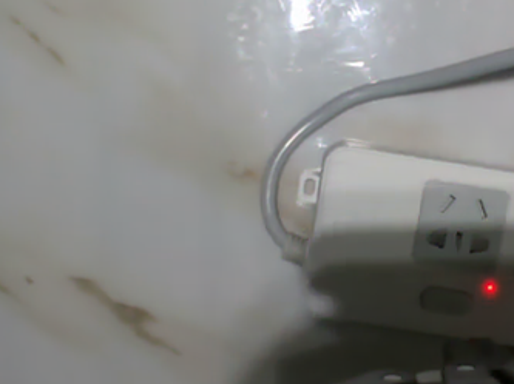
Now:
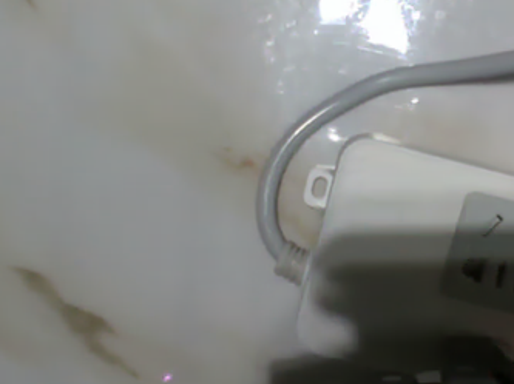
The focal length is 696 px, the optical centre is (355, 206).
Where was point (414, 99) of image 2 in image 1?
[377, 108]
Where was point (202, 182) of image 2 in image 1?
[214, 192]
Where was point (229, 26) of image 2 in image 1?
[223, 65]
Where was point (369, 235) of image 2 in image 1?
[353, 221]
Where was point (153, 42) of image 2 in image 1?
[163, 83]
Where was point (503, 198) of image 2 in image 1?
[455, 182]
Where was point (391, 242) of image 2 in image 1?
[370, 225]
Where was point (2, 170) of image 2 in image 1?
[50, 199]
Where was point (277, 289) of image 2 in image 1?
[283, 271]
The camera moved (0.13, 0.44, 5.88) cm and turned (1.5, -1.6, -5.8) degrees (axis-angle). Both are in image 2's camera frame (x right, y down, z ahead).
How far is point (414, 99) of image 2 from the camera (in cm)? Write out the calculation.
Match in image 1: (377, 108)
Lens distortion: small
Without the rotation = (377, 108) rotated by (-1.5, 1.6, 5.8) degrees = (405, 130)
Disparity in y = 130 - 99 = 31 px
Pixels from centre = 130 - 206 = -76 px
Depth = (focal length * move down - pixels from centre * move ahead) / disparity = (696 * 0.44 - (-76) * 5.88) / 31 = (306.24 - (-446.88)) / 31 = 753.12 / 31 = 24.3 cm
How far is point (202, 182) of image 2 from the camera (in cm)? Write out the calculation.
Match in image 1: (214, 192)
Lens distortion: small
Without the rotation = (214, 192) rotated by (-1.5, 1.6, 5.8) degrees = (235, 197)
Disparity in x = 235 - 202 = 33 px
Pixels from centre = 235 - 355 = -120 px
Depth = (focal length * move right - pixels from centre * move ahead) / disparity = (696 * 0.13 - (-120) * 5.88) / 33 = (90.48 - (-705.6)) / 33 = 796.08 / 33 = 24.1 cm
